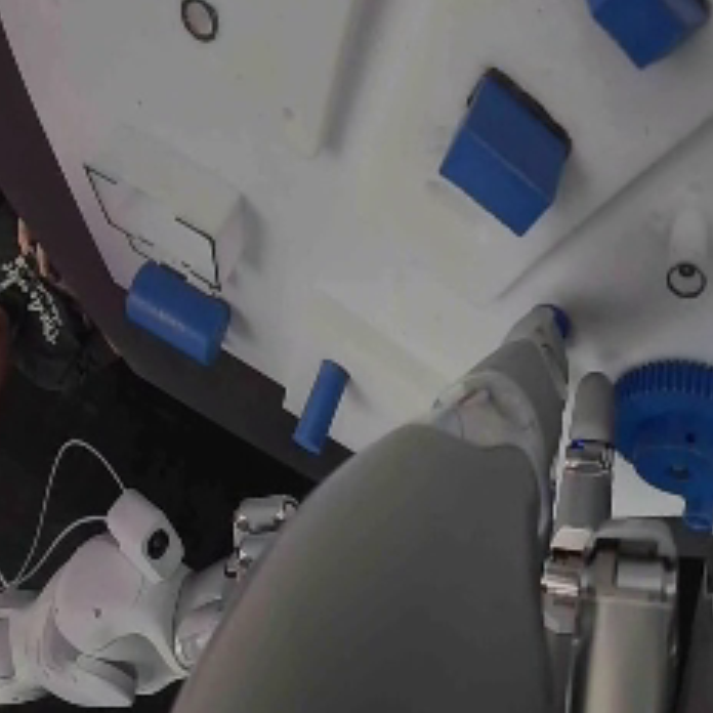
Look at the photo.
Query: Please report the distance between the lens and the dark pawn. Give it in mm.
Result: not found
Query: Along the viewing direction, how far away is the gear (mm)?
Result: 110 mm
